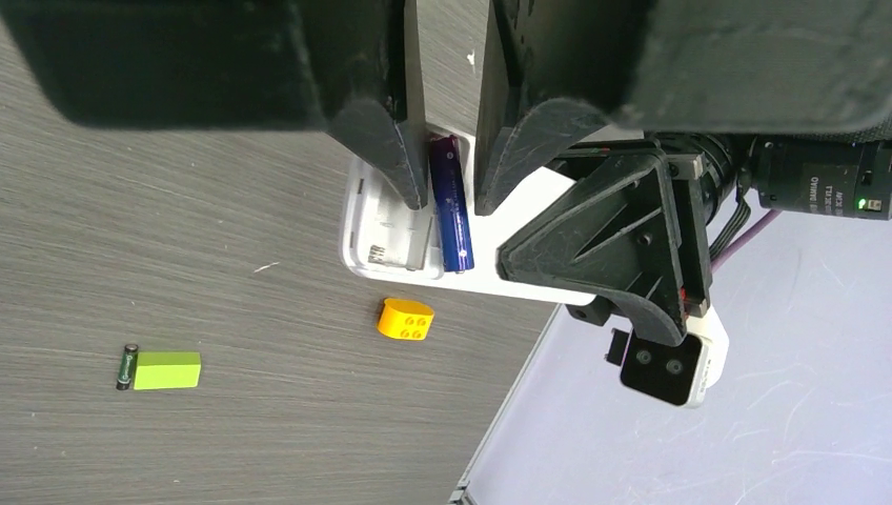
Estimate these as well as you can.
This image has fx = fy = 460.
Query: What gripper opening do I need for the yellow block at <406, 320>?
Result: 59 mm
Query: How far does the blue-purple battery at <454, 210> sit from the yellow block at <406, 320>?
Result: 374 mm
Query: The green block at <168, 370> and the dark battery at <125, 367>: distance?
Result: 36 mm
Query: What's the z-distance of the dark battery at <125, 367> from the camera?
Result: 401 mm
